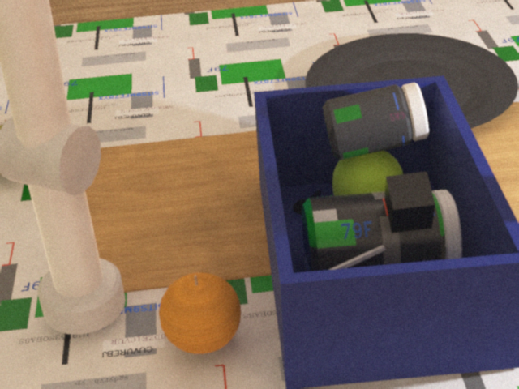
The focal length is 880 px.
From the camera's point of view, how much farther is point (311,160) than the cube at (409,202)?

0.207m

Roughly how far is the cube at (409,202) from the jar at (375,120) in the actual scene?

0.119m

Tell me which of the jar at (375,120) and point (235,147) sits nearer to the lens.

The jar at (375,120)

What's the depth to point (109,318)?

0.811m

